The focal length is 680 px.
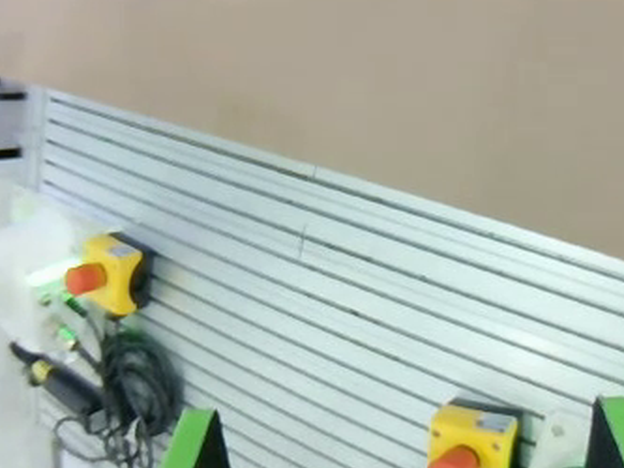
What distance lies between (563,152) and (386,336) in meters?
0.314

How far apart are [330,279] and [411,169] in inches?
9.75

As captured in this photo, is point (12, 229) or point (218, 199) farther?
point (12, 229)

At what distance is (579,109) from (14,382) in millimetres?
1691

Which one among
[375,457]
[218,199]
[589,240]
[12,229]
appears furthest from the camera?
[12,229]

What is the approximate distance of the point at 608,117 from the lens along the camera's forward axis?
38.9 centimetres

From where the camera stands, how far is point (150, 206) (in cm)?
83.6

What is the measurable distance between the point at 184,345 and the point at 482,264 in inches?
16.27

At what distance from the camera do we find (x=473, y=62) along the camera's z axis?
0.433 metres

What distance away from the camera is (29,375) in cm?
103.6

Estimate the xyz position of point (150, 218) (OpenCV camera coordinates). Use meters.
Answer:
(-0.202, -0.019, 0.840)

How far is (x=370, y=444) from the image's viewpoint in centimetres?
70.7

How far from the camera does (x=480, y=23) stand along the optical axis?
1.394 ft

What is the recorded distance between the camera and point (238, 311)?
2.560 feet

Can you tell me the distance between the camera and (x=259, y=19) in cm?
52.6

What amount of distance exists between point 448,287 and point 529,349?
94mm

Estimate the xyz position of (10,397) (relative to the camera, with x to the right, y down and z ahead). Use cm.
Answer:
(-83.2, 44.2, 171.1)

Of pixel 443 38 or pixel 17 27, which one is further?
pixel 17 27

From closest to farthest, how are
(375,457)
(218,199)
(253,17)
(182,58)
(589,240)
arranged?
1. (589,240)
2. (253,17)
3. (182,58)
4. (375,457)
5. (218,199)

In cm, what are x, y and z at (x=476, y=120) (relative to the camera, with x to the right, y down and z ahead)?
(10.8, -7.5, 43.9)

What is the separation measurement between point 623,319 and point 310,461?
39.9 centimetres

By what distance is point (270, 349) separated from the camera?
2.503 feet

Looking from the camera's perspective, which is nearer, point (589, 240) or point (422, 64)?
point (589, 240)
